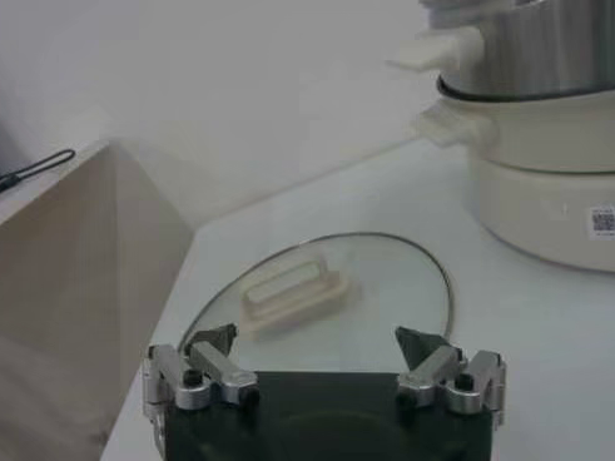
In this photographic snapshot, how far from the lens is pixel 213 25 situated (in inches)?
23.11

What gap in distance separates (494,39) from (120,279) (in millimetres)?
746

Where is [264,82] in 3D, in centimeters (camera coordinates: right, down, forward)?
(-6.5, -22.5, 62.6)

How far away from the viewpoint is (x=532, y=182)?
308mm

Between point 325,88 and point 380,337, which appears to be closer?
point 380,337

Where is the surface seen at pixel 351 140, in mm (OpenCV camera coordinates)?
(71, -145, 669)

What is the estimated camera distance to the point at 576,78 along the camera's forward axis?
24.1cm

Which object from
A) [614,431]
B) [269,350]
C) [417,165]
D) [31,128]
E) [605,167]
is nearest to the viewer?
[614,431]

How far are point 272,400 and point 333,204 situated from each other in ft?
1.485

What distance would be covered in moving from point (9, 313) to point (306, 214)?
0.659 m

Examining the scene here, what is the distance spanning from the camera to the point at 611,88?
0.233 metres

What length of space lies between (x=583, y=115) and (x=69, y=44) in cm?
65.2

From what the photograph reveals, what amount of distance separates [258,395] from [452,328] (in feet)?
0.739

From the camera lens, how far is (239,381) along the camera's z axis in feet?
0.490

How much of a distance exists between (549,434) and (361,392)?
0.162 meters

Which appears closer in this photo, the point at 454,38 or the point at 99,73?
the point at 454,38

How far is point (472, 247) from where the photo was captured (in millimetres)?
400

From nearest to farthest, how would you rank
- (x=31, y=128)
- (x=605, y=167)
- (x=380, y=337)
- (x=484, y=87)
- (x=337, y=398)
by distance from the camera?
1. (x=337, y=398)
2. (x=605, y=167)
3. (x=484, y=87)
4. (x=380, y=337)
5. (x=31, y=128)

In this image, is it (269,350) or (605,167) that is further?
(269,350)

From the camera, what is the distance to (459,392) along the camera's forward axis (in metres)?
0.144

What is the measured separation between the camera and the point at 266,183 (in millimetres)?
704

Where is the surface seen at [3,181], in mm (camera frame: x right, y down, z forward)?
(-393, -64, 520)

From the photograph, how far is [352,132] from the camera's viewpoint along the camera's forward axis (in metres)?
0.662
